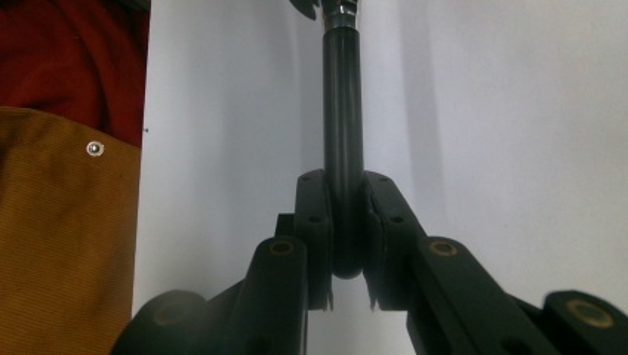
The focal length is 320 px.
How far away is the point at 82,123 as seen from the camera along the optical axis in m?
0.219

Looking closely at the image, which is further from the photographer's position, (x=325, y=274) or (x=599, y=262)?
(x=599, y=262)

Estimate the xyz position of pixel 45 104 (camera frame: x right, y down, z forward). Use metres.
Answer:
(-0.181, -0.049, 0.216)

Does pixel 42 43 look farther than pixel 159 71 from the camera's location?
Yes

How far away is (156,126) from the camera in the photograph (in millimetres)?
169

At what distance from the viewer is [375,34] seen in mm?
161

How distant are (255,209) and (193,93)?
70 millimetres

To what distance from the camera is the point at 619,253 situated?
5.45 inches

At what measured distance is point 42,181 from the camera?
19.8 cm

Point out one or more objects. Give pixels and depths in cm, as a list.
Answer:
- brush handle [342, 89]: 8.3 cm

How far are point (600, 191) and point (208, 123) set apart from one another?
18.7 centimetres

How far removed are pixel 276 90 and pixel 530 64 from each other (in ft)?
0.402

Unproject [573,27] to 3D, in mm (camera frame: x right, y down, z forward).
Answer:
(122, -70, 149)

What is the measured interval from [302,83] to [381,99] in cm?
4.0

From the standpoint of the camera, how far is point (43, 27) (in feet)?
0.788

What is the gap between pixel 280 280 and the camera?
0.057 metres

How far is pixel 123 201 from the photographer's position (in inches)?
8.44

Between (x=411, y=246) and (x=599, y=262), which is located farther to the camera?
(x=599, y=262)
